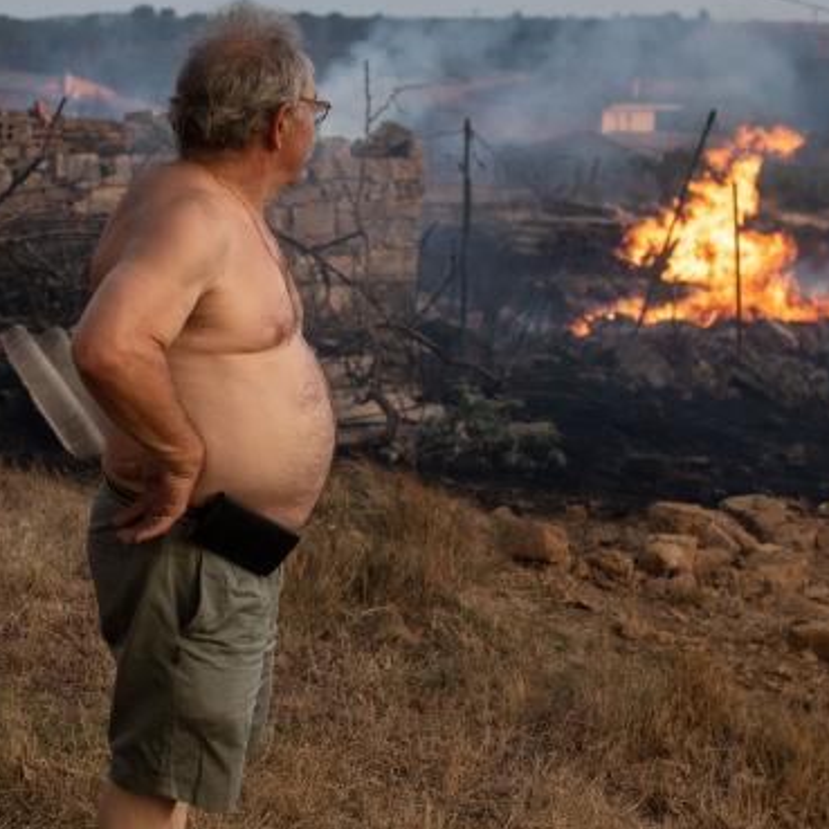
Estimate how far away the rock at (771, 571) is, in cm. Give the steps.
Edges: (741, 567), (809, 567)
Real size ≈ 34.9 cm
Apparent size = 809 - 741 = 68 px
Focal length ≈ 1530 px
Distance = focal length × real size / apparent size = 1530 × 34.9 / 68 = 785.2 cm
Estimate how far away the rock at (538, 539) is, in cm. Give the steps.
Edges: (498, 534), (571, 549)
Real size ≈ 38.1 cm
Apparent size = √((571 - 498)² + (549 - 534)²) = 75 px
Distance = focal length × real size / apparent size = 1530 × 38.1 / 75 = 777.2 cm
